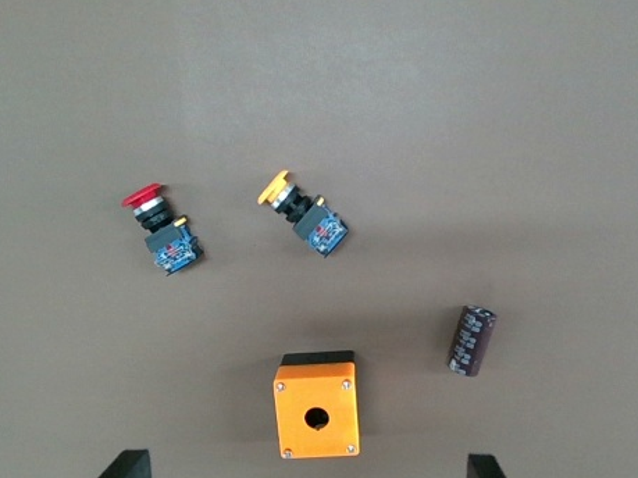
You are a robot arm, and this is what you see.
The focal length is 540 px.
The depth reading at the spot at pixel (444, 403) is 20.7in.
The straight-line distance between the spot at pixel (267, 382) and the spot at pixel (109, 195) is 9.3in.
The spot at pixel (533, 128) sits 18.6in from the camera.
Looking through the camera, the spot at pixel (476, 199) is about 19.2in away.
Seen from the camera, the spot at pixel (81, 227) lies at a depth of 20.5in.
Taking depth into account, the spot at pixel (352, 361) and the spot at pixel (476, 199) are 7.5in apart.
